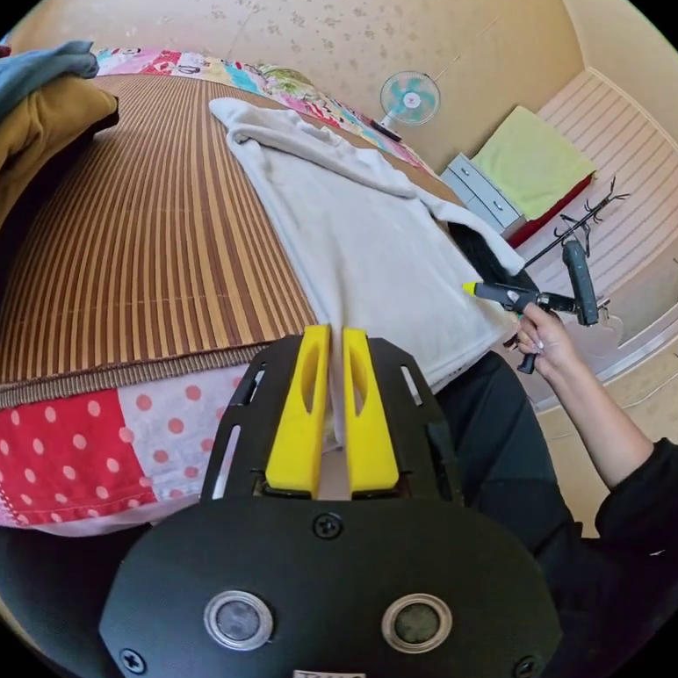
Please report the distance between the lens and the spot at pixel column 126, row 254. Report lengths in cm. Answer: 16.3 centimeters
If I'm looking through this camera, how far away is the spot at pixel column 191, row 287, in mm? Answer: 186 millimeters
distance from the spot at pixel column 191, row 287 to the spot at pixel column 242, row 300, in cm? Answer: 4.8 centimeters
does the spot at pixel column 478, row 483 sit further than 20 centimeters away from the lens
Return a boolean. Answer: true
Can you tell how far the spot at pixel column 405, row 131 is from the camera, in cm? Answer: 165.2 centimeters
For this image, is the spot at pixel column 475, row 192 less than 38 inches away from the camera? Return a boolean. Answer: false
